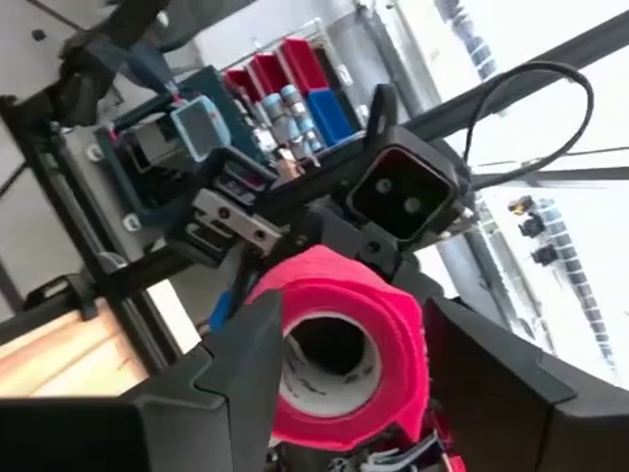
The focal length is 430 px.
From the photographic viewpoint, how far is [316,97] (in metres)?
3.94

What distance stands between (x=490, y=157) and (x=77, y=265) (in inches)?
141.67

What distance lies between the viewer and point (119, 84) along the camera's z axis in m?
2.84

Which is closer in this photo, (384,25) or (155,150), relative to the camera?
(155,150)

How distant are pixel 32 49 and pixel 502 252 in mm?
4184

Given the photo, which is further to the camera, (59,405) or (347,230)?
(347,230)

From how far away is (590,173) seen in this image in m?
2.09

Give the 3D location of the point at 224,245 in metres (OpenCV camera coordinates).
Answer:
(-0.045, 0.005, 0.215)

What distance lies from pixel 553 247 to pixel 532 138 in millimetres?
1211

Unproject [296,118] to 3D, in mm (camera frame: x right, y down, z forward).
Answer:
(-98, -647, 2341)

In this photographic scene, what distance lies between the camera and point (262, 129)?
7.700 ft

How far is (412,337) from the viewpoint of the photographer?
4.32 inches

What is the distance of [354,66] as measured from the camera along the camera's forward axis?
4600 millimetres

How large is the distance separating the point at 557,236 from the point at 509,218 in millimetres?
481

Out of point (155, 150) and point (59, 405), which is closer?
point (59, 405)

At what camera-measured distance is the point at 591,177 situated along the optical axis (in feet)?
6.82

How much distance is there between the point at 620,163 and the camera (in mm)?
1878

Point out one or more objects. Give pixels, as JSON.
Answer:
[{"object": "roll", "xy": [346, 321]}]
